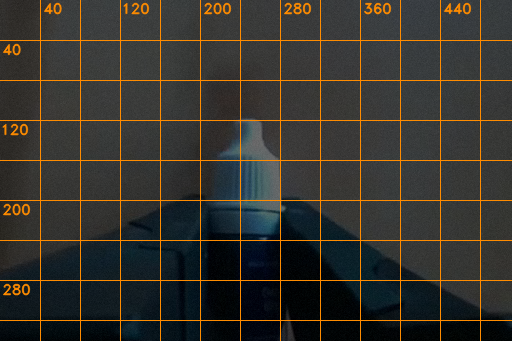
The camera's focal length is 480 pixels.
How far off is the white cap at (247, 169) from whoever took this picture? 9.4 cm.
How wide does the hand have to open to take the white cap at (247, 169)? 1.3 cm.
